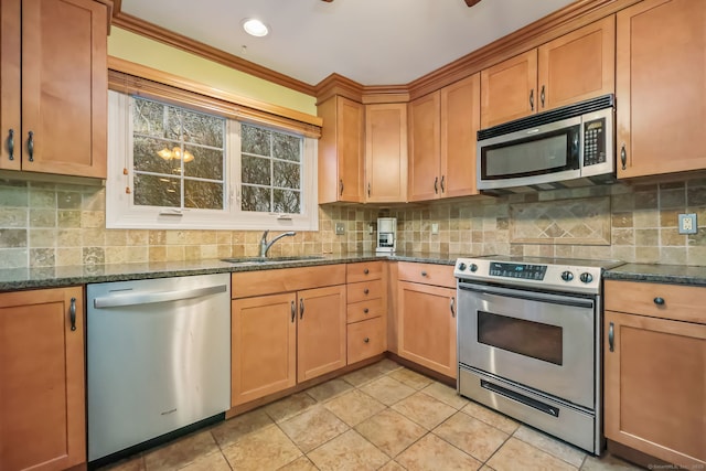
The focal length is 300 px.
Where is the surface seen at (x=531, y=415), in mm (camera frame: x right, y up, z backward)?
(1015, -1024, -1729)

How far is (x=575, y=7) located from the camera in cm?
178

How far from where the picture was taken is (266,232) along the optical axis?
2.44 m

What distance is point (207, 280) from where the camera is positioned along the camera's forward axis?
168 centimetres

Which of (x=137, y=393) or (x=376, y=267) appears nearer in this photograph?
(x=137, y=393)

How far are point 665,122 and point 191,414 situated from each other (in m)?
2.93

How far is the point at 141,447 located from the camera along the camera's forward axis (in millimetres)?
1548

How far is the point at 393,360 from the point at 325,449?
1215 millimetres

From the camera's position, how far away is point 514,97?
2.11m

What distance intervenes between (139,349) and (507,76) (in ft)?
9.15

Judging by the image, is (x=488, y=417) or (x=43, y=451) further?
(x=488, y=417)

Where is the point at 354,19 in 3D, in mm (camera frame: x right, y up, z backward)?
(10, 1364, -1914)

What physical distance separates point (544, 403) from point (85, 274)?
2.44m

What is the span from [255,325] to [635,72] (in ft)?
8.47

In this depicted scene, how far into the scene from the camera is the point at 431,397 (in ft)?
6.82

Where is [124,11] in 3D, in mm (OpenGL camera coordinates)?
(-1405, 1374, -1862)

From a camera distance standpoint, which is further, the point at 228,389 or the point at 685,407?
the point at 228,389

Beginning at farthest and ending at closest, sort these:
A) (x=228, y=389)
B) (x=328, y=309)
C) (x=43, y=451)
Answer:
(x=328, y=309), (x=228, y=389), (x=43, y=451)

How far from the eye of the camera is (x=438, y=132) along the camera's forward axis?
2566 mm

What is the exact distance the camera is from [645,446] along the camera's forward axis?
1.39m

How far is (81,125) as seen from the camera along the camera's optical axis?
1508 mm

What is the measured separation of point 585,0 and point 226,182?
2583mm

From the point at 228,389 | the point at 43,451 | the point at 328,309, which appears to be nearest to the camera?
the point at 43,451
